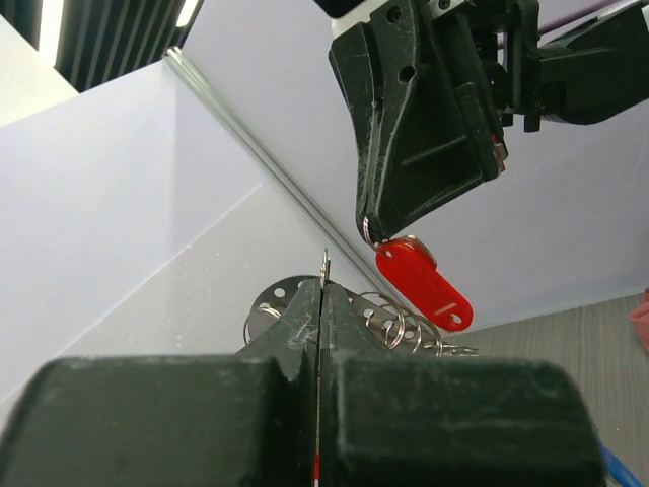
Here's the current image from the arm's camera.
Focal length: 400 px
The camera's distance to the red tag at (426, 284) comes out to 6 inches.
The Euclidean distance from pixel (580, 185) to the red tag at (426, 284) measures 26 inches.
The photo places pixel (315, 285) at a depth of 5 inches.
